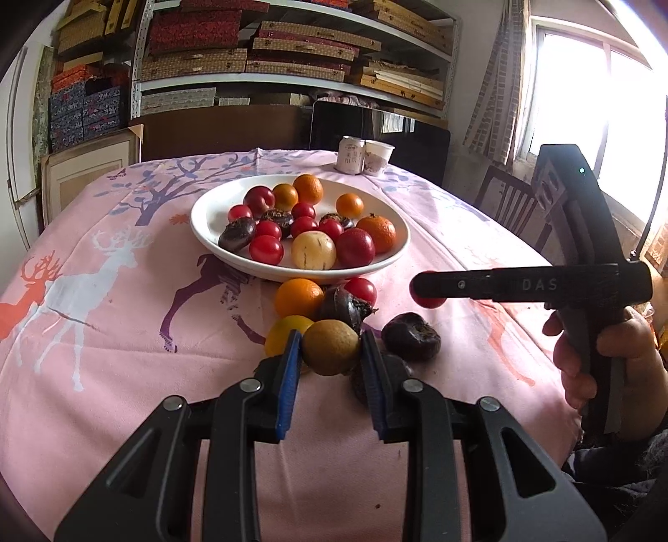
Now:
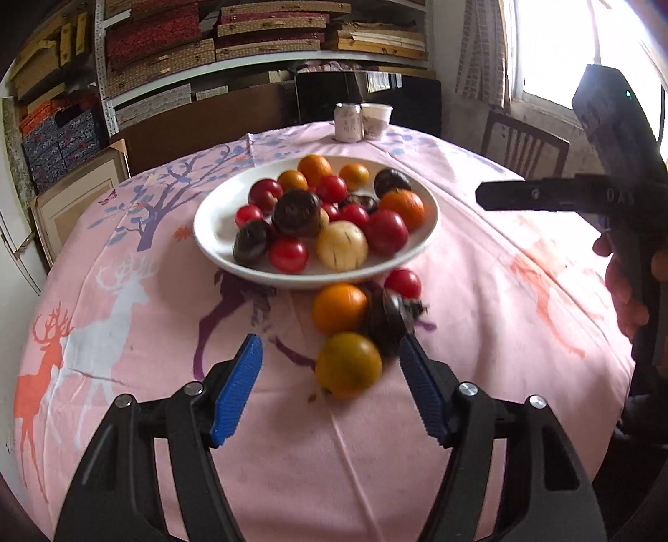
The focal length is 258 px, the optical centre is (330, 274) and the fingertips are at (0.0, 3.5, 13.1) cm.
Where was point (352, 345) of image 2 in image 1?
[299, 325]
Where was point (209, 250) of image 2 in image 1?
[200, 233]
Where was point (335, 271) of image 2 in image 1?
[302, 269]
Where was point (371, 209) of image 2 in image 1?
[348, 227]
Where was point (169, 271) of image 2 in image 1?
[160, 247]
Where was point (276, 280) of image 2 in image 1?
[249, 265]
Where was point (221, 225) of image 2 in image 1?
[215, 218]
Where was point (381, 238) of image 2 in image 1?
[349, 250]
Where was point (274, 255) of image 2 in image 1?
[254, 248]
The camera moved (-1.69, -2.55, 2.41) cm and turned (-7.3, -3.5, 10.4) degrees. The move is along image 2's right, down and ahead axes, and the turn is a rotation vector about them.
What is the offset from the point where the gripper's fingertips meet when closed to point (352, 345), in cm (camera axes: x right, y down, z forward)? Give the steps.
In image 1: (299, 325)
Lens distortion: small
Without the rotation = (299, 325) rotated by (7.3, 3.5, -10.4) degrees = (322, 295)
Shift in y = 295 - 345 = -50 px
Pixels from centre = 295 - 274 = 21 px
Depth = (focal length * move down - pixels from centre * move ahead) / shift = (258 * (-2.55) - 21 * 2.41) / (-50) = (-657.9 - 50.61) / (-50) = -708.51 / (-50) = 14.2 cm
Right of the camera = (x - centre x) * depth / focal length = (352 - 330) * 14.2 / 258 = 1.2 cm
Down from the camera = (y - centre y) * depth / focal length = (345 - 274) * 14.2 / 258 = 3.9 cm
Offset = (right, down, depth) - fingertips = (1.2, 3.9, 14.2) - (0.0, 3.5, 13.1) = (1.2, 0.4, 1.1) cm
Between the fingers? maybe
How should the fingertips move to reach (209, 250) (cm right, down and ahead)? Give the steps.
In image 1: (200, 233)
Lens distortion: large, but it mostly cancels out here
Without the rotation = (200, 233) rotated by (7.3, 3.5, -10.4) degrees = (208, 223)
Shift in y = 223 - 250 = -27 px
Pixels from centre = 223 - 274 = -51 px
Depth = (focal length * move down - pixels from centre * move ahead) / shift = (258 * (-2.55) - (-51) * 2.41) / (-27) = (-657.9 - (-122.91)) / (-27) = -534.99 / (-27) = 19.8 cm
Right of the camera: about -10.1 cm
Down from the camera: about -2.0 cm
Offset = (right, down, depth) - fingertips = (-10.1, -2.0, 19.8) - (0.0, 3.5, 13.1) = (-10.1, -5.5, 6.7) cm
Between the fingers? no
